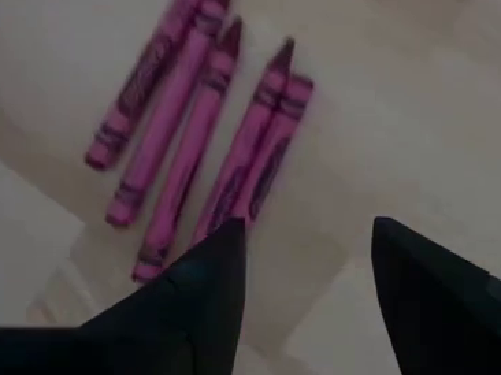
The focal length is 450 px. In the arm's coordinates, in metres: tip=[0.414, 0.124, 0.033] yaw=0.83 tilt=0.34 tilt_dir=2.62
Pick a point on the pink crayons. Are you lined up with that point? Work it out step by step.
Pink crayons: at (206, 112)
Where the gripper would land: (313, 206)
Error right in the image ≈ -0.035 m
Error up in the image ≈ 0.031 m
Image right, in the arm's axes = (cos(yaw), sin(yaw)) = (cos(0.83), sin(0.83)) = (0.675, 0.738)
Image up, in the arm's axes = (-sin(yaw), cos(yaw)) = (-0.738, 0.675)
Move = error right × image right + error up × image up = -0.035 × (0.675, 0.738) + 0.031 × (-0.738, 0.675) = (-0.047, -0.005) m
New position = tip + move = (0.414, 0.124) + (-0.047, -0.005) = (0.367, 0.119) m
Length of the move = √((-0.047)² + (-0.005)²) = 0.047 m
Lined up (within 0.02 m)? 0.047 ≥ 0.02, so no
